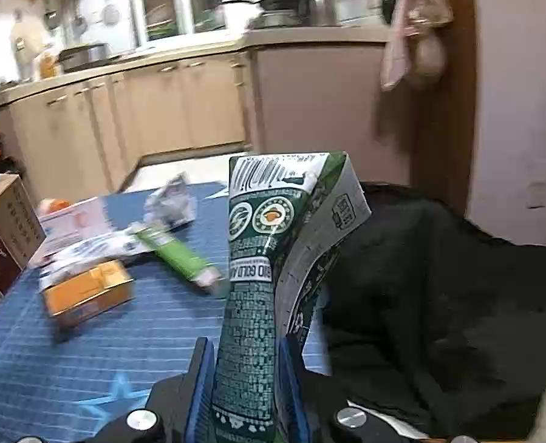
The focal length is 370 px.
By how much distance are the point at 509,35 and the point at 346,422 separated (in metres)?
1.118

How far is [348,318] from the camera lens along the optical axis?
89.4 centimetres

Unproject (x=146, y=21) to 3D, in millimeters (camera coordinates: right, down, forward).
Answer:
(-1014, -1700, 2658)

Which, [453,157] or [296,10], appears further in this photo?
[296,10]

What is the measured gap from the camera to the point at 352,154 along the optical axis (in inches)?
47.81

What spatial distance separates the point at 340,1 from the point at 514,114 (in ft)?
3.971

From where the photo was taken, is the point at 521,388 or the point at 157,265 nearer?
the point at 157,265

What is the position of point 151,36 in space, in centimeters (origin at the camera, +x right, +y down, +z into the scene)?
(-97.6, -157.9, 272.4)

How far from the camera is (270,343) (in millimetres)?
99

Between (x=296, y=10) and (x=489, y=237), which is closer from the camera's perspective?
(x=489, y=237)

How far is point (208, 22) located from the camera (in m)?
2.776

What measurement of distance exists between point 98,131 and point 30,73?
75.9 cm

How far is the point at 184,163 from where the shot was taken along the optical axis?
257.9 cm

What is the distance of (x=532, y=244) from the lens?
1104mm

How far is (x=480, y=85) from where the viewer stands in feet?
2.771

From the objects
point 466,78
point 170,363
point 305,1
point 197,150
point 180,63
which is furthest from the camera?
point 197,150

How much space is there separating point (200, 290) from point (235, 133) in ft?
7.861

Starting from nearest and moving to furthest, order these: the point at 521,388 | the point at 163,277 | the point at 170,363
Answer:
the point at 170,363 → the point at 163,277 → the point at 521,388

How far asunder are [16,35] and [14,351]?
2167 mm

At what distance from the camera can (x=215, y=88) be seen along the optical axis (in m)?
2.485

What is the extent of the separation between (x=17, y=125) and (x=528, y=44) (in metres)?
1.635

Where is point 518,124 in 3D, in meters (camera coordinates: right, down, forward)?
(0.728, -0.306, 0.904)

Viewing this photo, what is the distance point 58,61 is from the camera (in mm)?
2082
